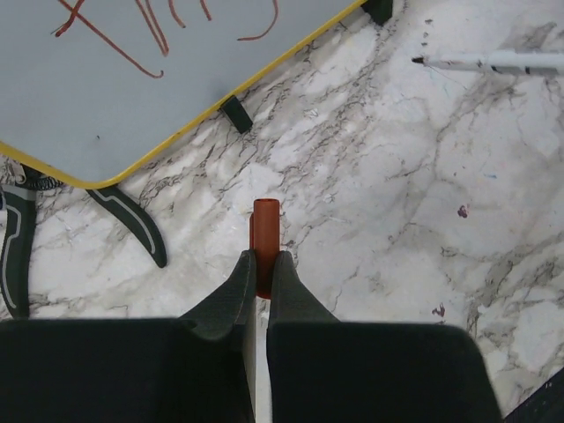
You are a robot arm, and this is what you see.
In camera coordinates, the point at (332, 204) has a depth of 0.268 metres.
From the viewpoint of this photo, the point at (64, 280) is 0.265 metres away.
Judging by eye, the point at (439, 245) is 0.266 metres from the camera.
A straight line from the point at (64, 280) to the point at (296, 61) would be 0.249 metres long.
Relative to the camera, the point at (178, 183) sits at a depth of 0.268 metres.
Along the camera's viewing axis, the point at (359, 82) is 0.272 metres out.
From the lens, the point at (296, 61) is about 0.272 metres away.
